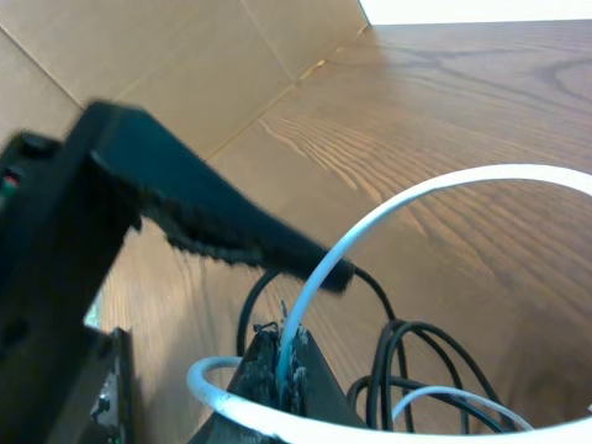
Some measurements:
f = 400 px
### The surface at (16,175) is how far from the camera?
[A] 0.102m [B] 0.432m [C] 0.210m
A

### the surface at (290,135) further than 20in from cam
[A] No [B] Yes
B

